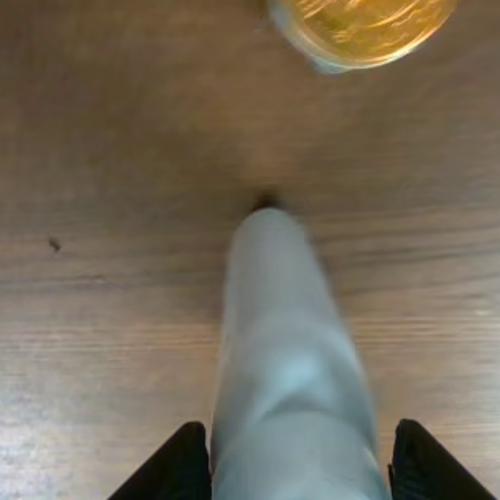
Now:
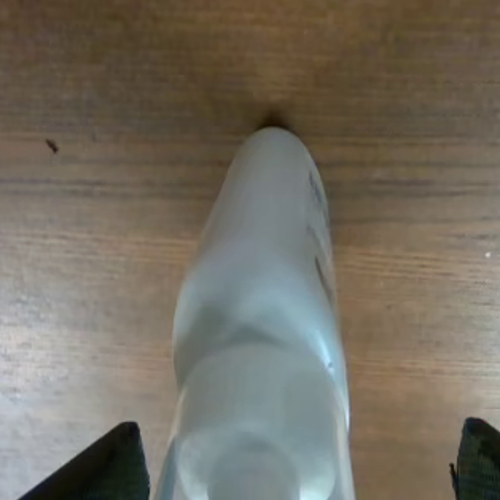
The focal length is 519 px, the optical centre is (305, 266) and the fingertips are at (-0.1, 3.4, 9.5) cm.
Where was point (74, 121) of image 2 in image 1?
[74, 220]
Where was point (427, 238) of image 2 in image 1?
[420, 302]
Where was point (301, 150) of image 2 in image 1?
[297, 228]
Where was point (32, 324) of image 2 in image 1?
[35, 422]
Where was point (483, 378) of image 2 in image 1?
[493, 438]
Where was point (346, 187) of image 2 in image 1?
[337, 260]
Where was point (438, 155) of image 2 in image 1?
[420, 222]
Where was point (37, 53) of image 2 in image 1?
[39, 160]
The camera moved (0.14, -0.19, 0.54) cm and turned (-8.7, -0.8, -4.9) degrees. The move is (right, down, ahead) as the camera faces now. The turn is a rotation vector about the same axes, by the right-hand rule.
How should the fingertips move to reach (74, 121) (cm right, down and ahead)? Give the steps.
Match in image 1: (74, 220)
Lens distortion: small
Corrected for the turn = (74, 220) rotated by (8.7, 0.8, 4.9) degrees = (85, 120)
Disparity in x = 85 - 74 = 11 px
Pixels from centre = 85 - 305 = -220 px
Depth = (focal length * move right - pixels from centre * move ahead) / disparity = (519 * 0.14 - (-220) * 0.54) / 11 = (72.66 - (-118.8)) / 11 = 191.46 / 11 = 17.4 cm
Right of the camera = (x - centre x) * depth / focal length = (74 - 305) * 17.4 / 519 = -7.7 cm
Down from the camera = (y - centre y) * depth / focal length = (121 - 266) * 17.4 / 519 = -4.9 cm
From the fingertips = (right, down, depth) - fingertips = (-7.7, -4.9, 17.4) - (-0.1, 3.4, 9.5) = (-7.6, -8.3, 7.9) cm
Between the fingers? no
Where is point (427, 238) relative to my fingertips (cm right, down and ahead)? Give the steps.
Match in image 1: (420, 302)
Lens distortion: small
Corrected for the turn = (420, 302) rotated by (8.7, 0.8, 4.9) degrees = (427, 233)
Disparity in y = 233 - 238 = -5 px, too small to triangulate
Estimated depth ≈ 18.6 cm
Right of the camera = (x - centre x) * depth / focal length = (427 - 305) * 18.6 / 519 = 4.4 cm
Down from the camera = (y - centre y) * depth / focal length = (238 - 266) * 18.6 / 519 = -1.0 cm
From the fingertips = (right, down, depth) - fingertips = (4.4, -1.0, 18.6) - (-0.1, 3.4, 9.5) = (4.5, -4.4, 9.1) cm
Between the fingers? no
